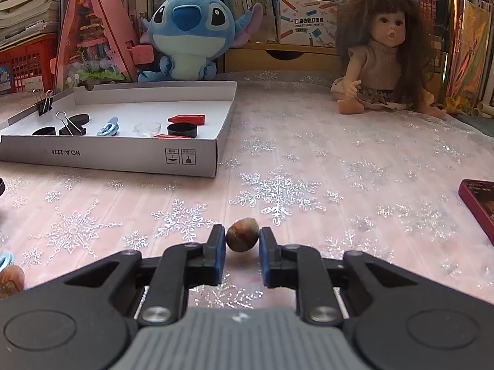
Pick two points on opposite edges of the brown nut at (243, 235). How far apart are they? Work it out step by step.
Actual size ≈ 1.7 cm
Opposite edges: (233, 223), (253, 247)
Apparent size = √((253 − 233)² + (247 − 223)²) = 31 px
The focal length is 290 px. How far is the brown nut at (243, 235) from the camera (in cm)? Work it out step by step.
Depth = focal length × actual size / apparent size = 290 × 1.7 / 31 = 15.9 cm
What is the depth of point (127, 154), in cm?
23.9
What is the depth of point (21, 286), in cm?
11.9
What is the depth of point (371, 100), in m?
0.457
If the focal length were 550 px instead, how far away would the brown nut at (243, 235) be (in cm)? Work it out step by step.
Depth = focal length × actual size / apparent size = 550 × 1.7 / 31 = 30.2 cm
